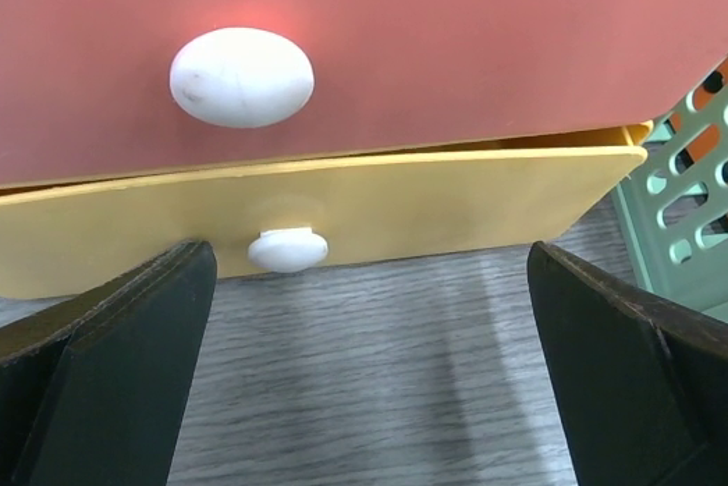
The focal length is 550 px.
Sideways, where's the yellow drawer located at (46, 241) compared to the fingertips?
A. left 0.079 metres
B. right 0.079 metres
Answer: A.
